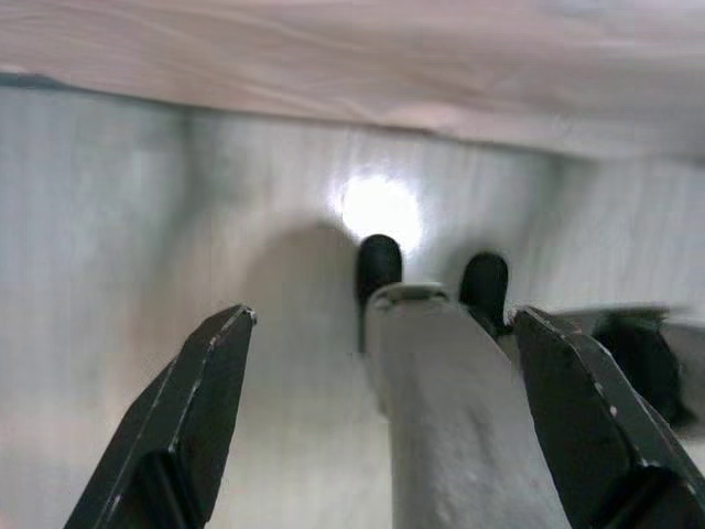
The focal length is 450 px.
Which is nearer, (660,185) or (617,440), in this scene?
(617,440)

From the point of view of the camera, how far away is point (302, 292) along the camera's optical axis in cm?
63.7

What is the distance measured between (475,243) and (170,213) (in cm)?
43.7

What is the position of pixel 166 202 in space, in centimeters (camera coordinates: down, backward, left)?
(-8.5, -61.6, 26.0)

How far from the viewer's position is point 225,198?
61.7 cm

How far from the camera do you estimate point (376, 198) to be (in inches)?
24.80

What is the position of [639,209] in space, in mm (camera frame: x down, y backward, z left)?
(-84, -689, -445)

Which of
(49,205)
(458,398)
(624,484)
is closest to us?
(624,484)

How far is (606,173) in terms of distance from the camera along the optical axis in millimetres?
656

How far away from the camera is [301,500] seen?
0.691 metres

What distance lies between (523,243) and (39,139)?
2.277 ft

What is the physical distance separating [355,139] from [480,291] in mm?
271

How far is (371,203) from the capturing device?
630mm

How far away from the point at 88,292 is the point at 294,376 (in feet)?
1.032

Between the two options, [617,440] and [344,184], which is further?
[344,184]

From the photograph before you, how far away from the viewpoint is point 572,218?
0.661 meters

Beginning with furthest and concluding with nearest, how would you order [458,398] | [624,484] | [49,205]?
[49,205], [458,398], [624,484]

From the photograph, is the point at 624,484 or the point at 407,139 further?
the point at 407,139

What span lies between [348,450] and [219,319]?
64.9 cm

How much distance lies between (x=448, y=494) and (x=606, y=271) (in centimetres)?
65.8

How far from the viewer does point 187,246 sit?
623 millimetres

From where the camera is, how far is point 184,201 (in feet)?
2.017

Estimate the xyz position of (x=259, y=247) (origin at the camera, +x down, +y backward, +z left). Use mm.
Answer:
(-23, -627, 134)
